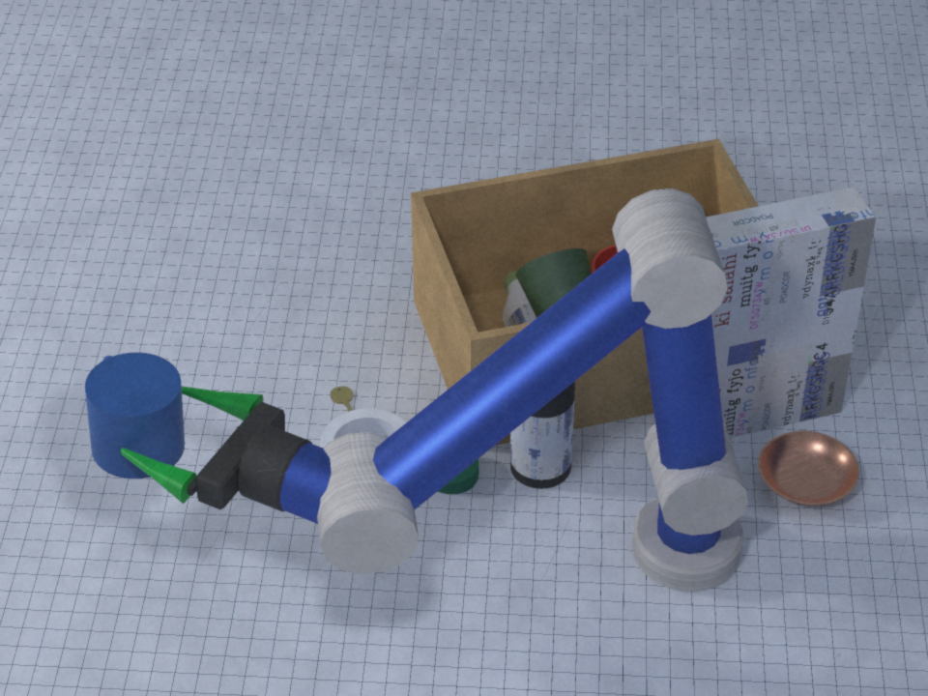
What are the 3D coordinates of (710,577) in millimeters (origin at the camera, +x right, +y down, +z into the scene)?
(259, 241, 2136)

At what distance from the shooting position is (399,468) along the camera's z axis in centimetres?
184.7

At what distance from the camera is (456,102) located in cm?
277.1

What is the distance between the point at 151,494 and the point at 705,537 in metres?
0.612

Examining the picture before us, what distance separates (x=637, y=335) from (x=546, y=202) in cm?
25.1

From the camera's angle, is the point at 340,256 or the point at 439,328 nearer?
the point at 439,328

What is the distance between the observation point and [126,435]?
1907mm

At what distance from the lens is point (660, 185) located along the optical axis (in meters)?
2.447

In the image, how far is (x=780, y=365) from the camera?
2253 mm

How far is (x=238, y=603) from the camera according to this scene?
214.0cm

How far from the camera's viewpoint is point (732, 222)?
213.3cm

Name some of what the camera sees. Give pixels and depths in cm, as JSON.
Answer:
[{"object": "key", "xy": [342, 396], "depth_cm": 235.8}, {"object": "bowl", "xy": [808, 468], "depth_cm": 227.3}]

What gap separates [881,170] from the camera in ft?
8.734

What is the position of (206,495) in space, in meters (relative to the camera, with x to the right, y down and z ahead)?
(-0.238, 0.136, 1.878)

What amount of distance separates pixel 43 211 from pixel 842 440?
1.049 meters

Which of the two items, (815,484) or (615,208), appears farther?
(615,208)

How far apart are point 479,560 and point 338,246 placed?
542mm
